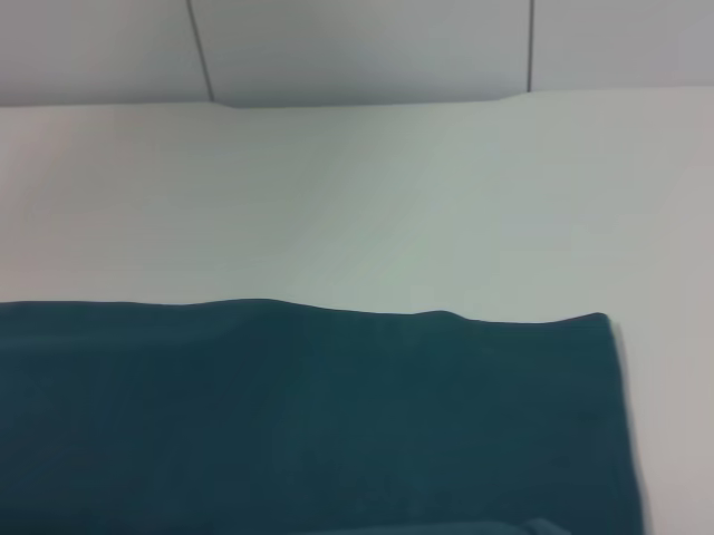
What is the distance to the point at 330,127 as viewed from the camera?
0.771 m

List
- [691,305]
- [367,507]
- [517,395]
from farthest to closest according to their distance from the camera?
[691,305] > [517,395] > [367,507]

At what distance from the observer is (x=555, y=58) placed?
75.6 centimetres

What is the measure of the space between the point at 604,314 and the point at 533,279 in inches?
2.36

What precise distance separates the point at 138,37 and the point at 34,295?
1.401 ft

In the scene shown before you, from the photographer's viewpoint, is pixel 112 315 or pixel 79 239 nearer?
pixel 112 315

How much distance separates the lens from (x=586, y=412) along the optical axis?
0.391m

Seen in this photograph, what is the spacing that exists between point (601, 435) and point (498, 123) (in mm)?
438

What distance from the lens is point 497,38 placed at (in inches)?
29.78

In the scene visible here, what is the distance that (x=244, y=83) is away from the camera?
33.54 inches

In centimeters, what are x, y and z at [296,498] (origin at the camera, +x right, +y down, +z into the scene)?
(-3.6, 12.3, 36.5)

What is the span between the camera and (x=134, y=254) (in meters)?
0.588

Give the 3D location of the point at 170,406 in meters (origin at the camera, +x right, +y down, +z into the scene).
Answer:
(-0.123, 0.086, 0.431)

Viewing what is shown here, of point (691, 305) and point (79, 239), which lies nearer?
point (691, 305)

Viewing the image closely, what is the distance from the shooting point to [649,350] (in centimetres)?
42.9

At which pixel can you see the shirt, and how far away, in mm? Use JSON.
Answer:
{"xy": [300, 424], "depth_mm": 407}

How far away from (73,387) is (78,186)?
320mm

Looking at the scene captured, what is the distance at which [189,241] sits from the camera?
59.7 centimetres
